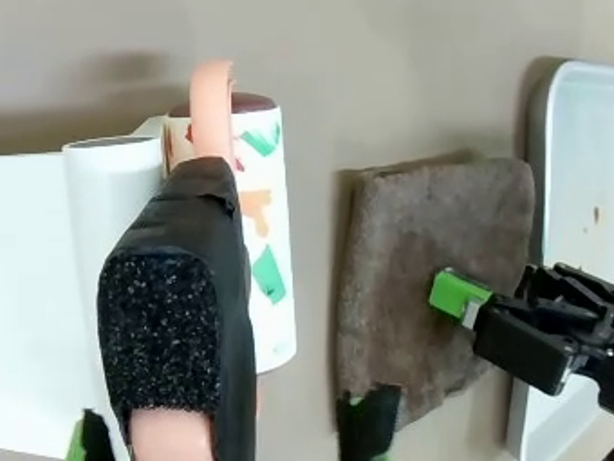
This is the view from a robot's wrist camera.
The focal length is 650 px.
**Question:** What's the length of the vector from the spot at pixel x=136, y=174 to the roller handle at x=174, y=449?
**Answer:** 2.9 inches

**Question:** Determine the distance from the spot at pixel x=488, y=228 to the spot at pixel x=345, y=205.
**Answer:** 4.5 inches

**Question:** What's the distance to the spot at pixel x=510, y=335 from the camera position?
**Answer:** 13.3 inches

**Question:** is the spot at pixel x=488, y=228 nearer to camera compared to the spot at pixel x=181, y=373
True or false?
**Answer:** False

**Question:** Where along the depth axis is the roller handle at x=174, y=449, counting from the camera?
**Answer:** 4.3 inches

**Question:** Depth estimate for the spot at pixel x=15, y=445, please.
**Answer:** 7.9 inches

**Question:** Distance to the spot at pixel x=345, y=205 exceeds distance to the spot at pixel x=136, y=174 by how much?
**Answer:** 7.7 inches

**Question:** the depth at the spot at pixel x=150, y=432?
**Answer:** 4.3 inches

